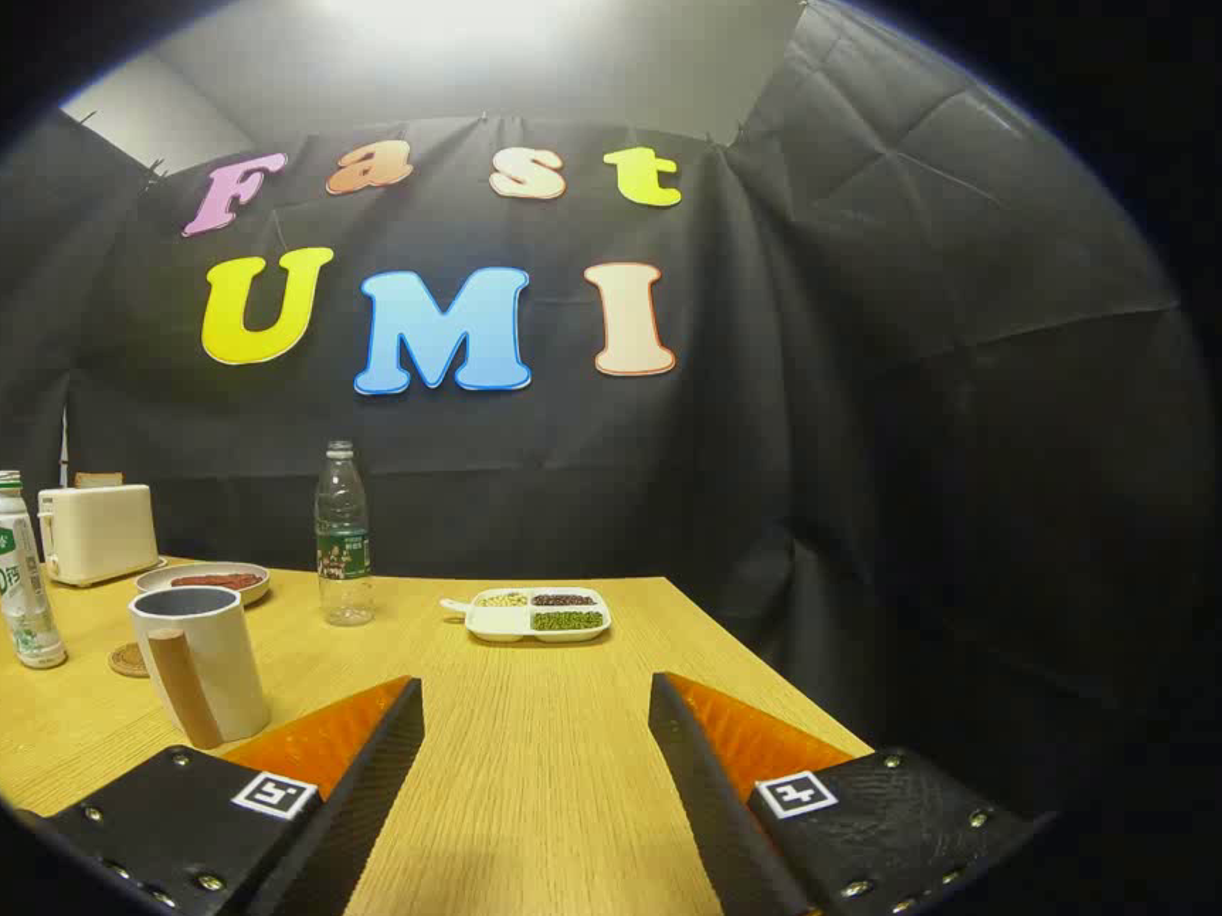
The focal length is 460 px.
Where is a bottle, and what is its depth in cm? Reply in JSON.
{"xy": [342, 515], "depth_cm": 48.9}
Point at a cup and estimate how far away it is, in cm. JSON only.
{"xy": [185, 618], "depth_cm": 20.0}
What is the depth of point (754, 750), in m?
0.091
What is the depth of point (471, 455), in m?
0.857
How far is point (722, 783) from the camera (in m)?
0.077
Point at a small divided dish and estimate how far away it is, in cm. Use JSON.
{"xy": [494, 621], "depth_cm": 47.1}
